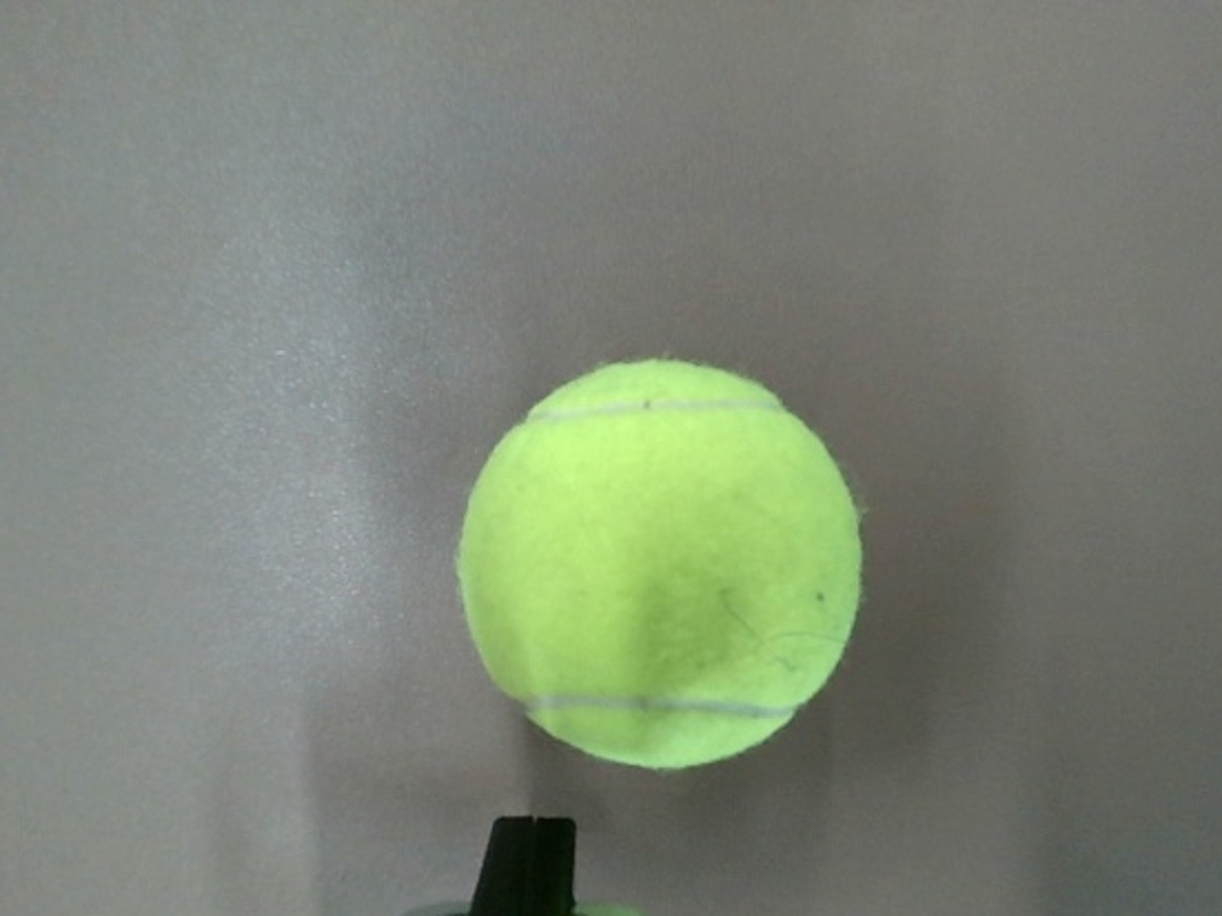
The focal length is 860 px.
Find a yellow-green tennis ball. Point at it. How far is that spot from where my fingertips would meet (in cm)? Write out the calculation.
Where the fingertips would meet: at (531, 866), depth ≈ 16.4 cm
Yellow-green tennis ball: at (659, 553), depth ≈ 12.3 cm
Forward = object depth - fingertip depth = 12.3 - 16.4 = -4.1 cm
Right of the fingertips ≈ 2.1 cm
Down from the fingertips ≈ -6.1 cm
Distance = √(forward² + right² + down²) = √((-4.1)² + 2.1² + (-6.1)²) = 7.6 cm
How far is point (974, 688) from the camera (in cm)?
17.9
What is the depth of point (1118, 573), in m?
0.179
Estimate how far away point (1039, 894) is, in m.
0.184
